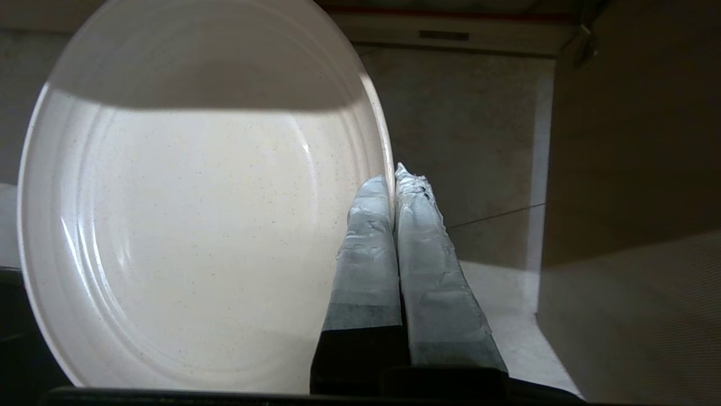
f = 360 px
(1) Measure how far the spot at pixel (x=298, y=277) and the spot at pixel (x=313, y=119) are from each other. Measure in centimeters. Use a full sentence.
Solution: Going straight from the spot at pixel (x=298, y=277) to the spot at pixel (x=313, y=119) covers 7.3 centimetres.
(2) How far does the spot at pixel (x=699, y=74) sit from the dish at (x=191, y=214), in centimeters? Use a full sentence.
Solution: Going straight from the dish at (x=191, y=214) to the spot at pixel (x=699, y=74) covers 32.8 centimetres.
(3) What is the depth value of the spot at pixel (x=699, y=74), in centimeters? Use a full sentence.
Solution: The spot at pixel (x=699, y=74) has a depth from the camera of 23.6 centimetres.
